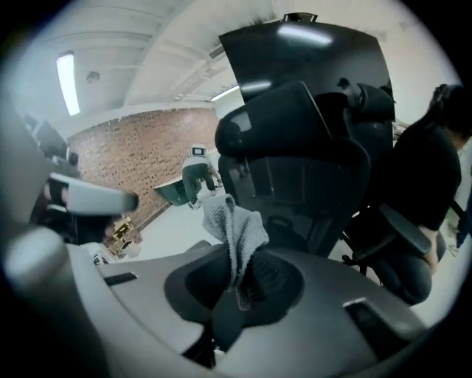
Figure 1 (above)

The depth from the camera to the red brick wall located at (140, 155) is 2.09 m.
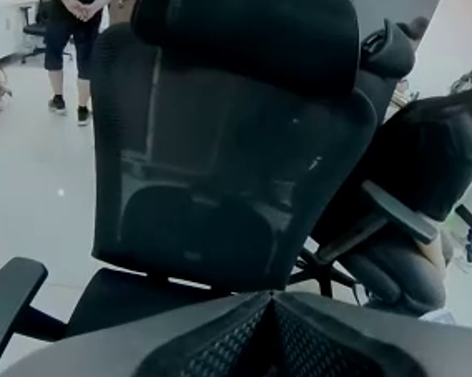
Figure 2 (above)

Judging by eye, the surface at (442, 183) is 0.58 m from the camera.
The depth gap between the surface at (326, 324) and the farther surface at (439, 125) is 0.47 m.
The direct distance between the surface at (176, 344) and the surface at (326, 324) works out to 0.05 m.
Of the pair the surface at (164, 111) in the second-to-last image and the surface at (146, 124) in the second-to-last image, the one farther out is the surface at (164, 111) in the second-to-last image.
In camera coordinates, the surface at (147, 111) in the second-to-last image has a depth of 2.12 m.
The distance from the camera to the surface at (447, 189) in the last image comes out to 0.58 m.
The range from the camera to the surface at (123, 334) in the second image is 0.08 m.
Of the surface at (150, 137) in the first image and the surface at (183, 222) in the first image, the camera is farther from the surface at (150, 137) in the first image.
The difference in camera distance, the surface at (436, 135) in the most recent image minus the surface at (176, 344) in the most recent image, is 0.49 m.
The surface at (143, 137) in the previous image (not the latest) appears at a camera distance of 2.12 m.
